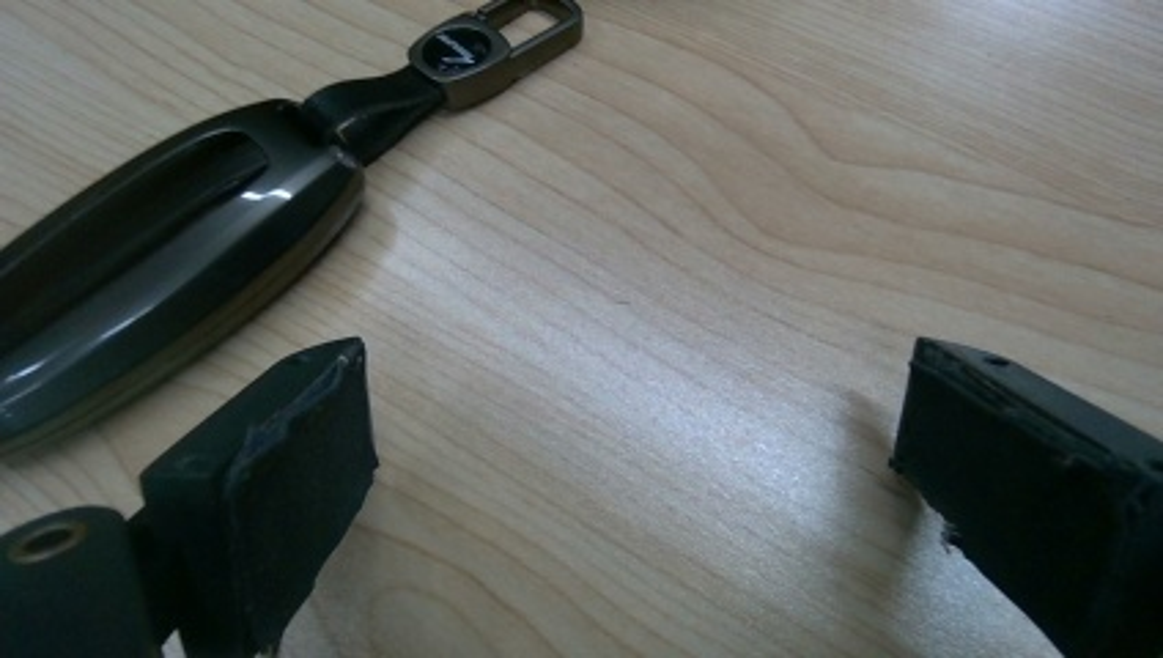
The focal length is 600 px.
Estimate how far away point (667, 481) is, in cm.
10.3
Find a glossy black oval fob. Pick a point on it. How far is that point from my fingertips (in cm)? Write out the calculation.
Where the fingertips would meet: pixel (627, 363), depth ≈ 11.2 cm
Glossy black oval fob: pixel (160, 259), depth ≈ 10.7 cm
Ahead = object depth - fingertip depth = 10.7 - 11.2 = -0.5 cm
Right of the fingertips ≈ -8.5 cm
Down from the fingertips ≈ -1.9 cm
Distance = √(ahead² + right² + down²) = √((-0.5)² + (-8.5)² + (-1.9)²) = 8.7 cm
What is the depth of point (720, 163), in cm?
12.9
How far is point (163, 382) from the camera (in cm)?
11.6
